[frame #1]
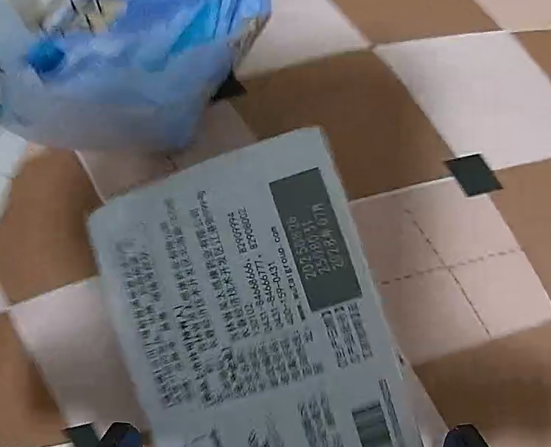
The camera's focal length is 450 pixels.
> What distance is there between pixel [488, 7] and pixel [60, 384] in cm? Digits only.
19.5
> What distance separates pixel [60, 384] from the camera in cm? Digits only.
12.6
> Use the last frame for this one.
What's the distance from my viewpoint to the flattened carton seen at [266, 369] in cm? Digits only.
11.3
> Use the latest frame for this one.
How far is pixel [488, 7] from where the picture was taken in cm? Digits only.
13.8
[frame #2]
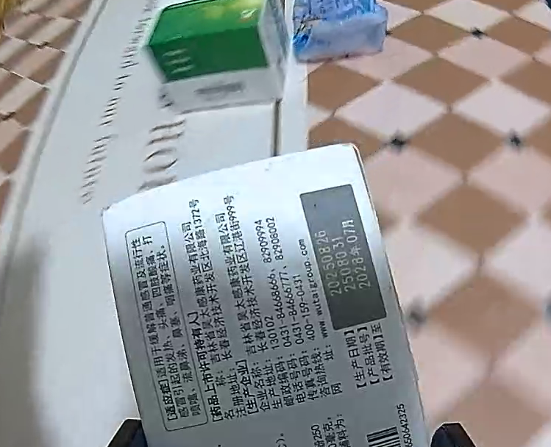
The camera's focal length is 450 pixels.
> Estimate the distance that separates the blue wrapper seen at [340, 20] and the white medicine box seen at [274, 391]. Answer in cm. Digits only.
31.3
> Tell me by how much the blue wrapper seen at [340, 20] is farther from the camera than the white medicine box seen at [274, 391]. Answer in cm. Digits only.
23.1
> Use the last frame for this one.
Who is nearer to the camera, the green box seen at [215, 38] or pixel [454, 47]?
green box seen at [215, 38]
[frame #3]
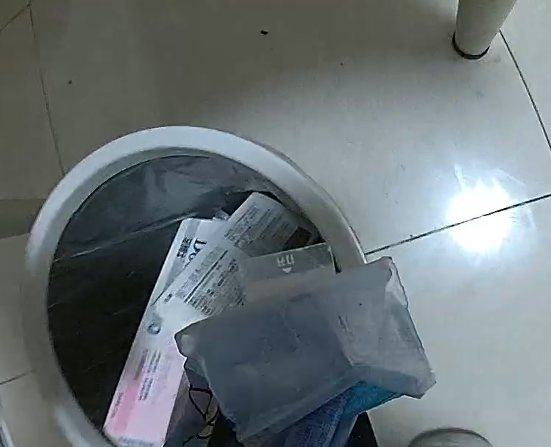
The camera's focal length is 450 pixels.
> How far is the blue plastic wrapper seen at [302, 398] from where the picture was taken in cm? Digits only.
9.9
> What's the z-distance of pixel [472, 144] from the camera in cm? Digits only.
45.6
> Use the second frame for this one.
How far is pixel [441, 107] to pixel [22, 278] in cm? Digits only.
34.2
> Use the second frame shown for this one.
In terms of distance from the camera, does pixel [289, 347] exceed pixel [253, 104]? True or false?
false
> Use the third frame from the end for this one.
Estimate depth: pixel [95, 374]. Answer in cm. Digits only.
12.6
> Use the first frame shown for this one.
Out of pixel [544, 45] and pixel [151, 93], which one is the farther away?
pixel [544, 45]
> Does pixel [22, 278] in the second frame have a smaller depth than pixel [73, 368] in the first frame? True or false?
false
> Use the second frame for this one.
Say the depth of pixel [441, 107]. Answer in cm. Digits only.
30.4
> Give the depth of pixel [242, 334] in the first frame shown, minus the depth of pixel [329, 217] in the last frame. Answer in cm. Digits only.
-12.1
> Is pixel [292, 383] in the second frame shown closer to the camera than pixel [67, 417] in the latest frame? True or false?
true
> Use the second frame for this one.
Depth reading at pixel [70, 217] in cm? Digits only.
33.4
